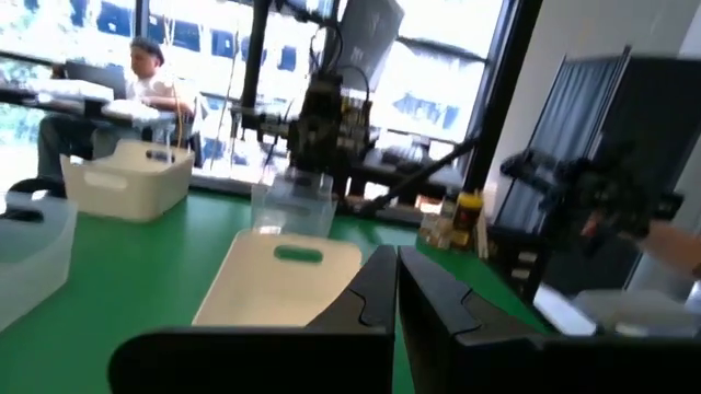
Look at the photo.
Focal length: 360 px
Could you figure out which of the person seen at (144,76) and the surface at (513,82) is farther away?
Out of the person seen at (144,76) and the surface at (513,82), the one further from the camera is the person seen at (144,76).
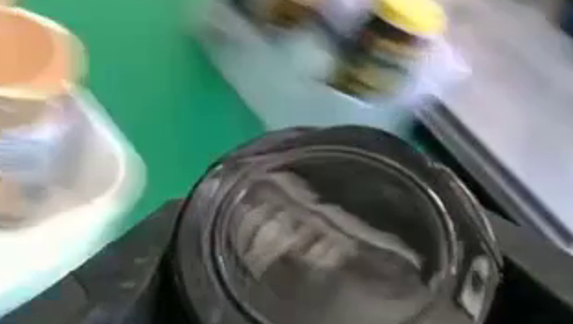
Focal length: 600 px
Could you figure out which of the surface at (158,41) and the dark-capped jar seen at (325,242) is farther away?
Out of the surface at (158,41) and the dark-capped jar seen at (325,242), the one further from the camera is the surface at (158,41).
